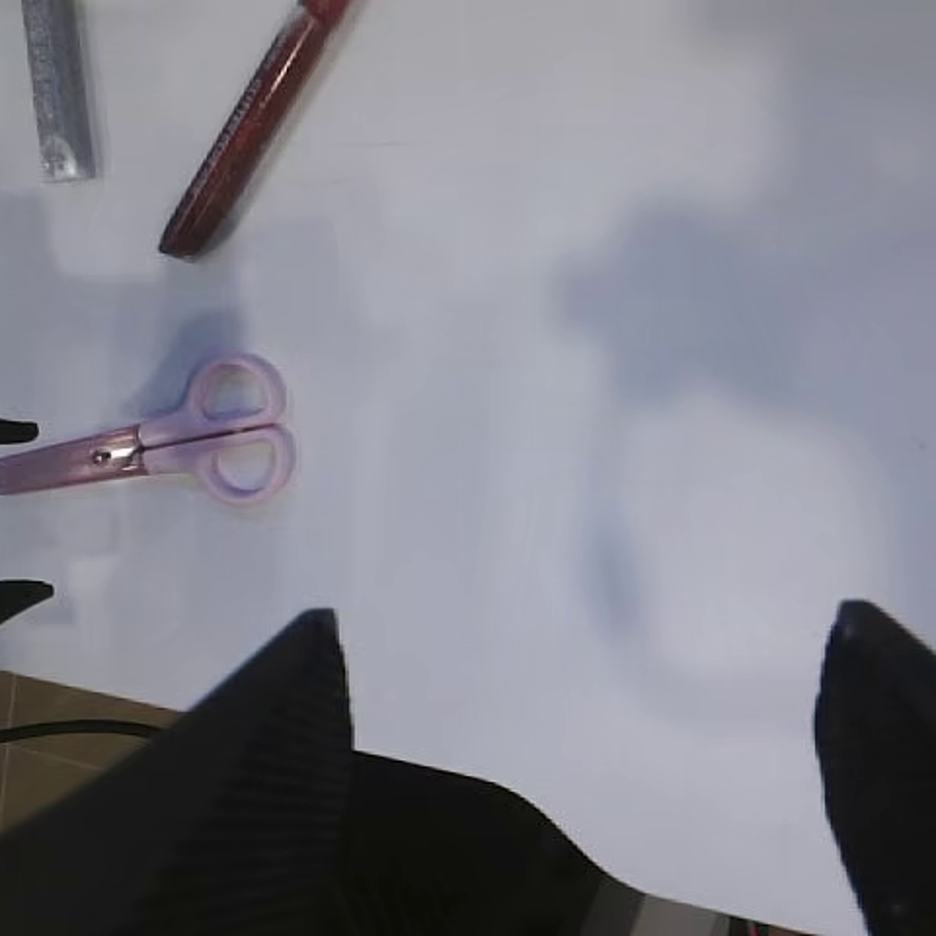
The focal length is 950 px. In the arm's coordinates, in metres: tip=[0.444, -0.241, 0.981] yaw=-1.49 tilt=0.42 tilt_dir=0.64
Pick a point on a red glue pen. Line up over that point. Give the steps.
Red glue pen: pixel (254, 127)
Going straight down, the gripper lands at: (703, 464)
Gap right in the image: about -0.154 m
Gap up in the image: about 0.114 m
Image right, in the arm's axes = (cos(yaw), sin(yaw)) = (cos(-1.49), sin(-1.49)) = (0.081, -0.997)
Image up, in the arm's axes = (-sin(yaw), cos(yaw)) = (0.997, 0.081)
Move = gap right * image right + gap up * image up = -0.154 * (0.081, -0.997) + 0.114 * (0.997, 0.081) = (0.101, 0.163) m
Goal = tip + move = (0.444, -0.241) + (0.101, 0.163) = (0.545, -0.078) m
Distance to move = sqrt(0.101^2 + 0.163^2) = 0.192 m
Lined up before moving (within 0.02 m)? 0.192 >= 0.02, so no
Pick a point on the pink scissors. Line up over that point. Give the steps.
Pink scissors: pixel (145, 445)
Going straight down, the gripper lands at: (703, 464)
Gap right in the image: about -0.201 m
Gap up in the image: about 0.003 m
Image right, in the arm's axes = (cos(yaw), sin(yaw)) = (cos(-1.49), sin(-1.49)) = (0.081, -0.997)
Image up, in the arm's axes = (-sin(yaw), cos(yaw)) = (0.997, 0.081)
Move = gap right * image right + gap up * image up = -0.201 * (0.081, -0.997) + 0.003 * (0.997, 0.081) = (-0.013, 0.201) m
Goal = tip + move = (0.444, -0.241) + (-0.013, 0.201) = (0.431, -0.040) m
Distance to move = sqrt((-0.013)^2 + 0.201^2) = 0.201 m
Lined up before moving (within 0.02 m)? 0.201 >= 0.02, so no
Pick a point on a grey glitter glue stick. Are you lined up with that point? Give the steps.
Grey glitter glue stick: pixel (57, 88)
Going straight down, the gripper lands at: (703, 464)
Gap right in the image: about -0.233 m
Gap up in the image: about 0.132 m
Image right, in the arm's axes = (cos(yaw), sin(yaw)) = (cos(-1.49), sin(-1.49)) = (0.081, -0.997)
Image up, in the arm's axes = (-sin(yaw), cos(yaw)) = (0.997, 0.081)
Move = gap right * image right + gap up * image up = -0.233 * (0.081, -0.997) + 0.132 * (0.997, 0.081) = (0.113, 0.243) m
Goal = tip + move = (0.444, -0.241) + (0.113, 0.243) = (0.557, 0.002) m
Distance to move = sqrt(0.113^2 + 0.243^2) = 0.268 m
Lined up (within 0.02 m)? 0.268 >= 0.02, so no
